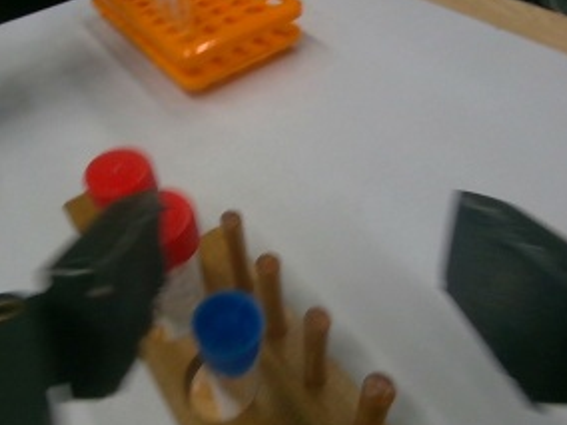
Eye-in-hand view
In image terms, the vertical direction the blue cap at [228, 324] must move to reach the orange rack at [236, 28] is up.
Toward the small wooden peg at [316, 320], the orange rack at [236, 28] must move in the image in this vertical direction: down.
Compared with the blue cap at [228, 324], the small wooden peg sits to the right in the photo.
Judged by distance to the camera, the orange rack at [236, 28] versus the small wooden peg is farther.
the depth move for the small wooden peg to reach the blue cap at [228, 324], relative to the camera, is closer
